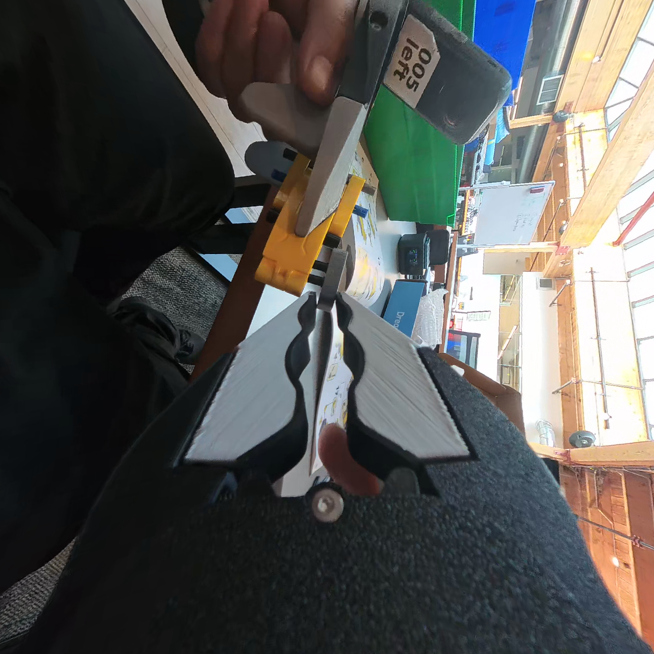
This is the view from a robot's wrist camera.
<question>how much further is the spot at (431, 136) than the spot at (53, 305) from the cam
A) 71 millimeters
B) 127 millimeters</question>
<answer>B)</answer>
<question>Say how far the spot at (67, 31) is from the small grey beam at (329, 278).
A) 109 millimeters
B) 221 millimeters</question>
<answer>B)</answer>
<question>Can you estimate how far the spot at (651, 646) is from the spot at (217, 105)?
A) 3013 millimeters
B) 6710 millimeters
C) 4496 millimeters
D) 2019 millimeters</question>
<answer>B)</answer>
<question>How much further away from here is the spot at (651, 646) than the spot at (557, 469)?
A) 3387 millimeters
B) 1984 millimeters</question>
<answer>B)</answer>
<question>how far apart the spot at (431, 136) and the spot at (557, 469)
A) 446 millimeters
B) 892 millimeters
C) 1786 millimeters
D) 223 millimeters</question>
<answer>C)</answer>
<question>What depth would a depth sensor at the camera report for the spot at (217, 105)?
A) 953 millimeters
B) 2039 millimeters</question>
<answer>A)</answer>
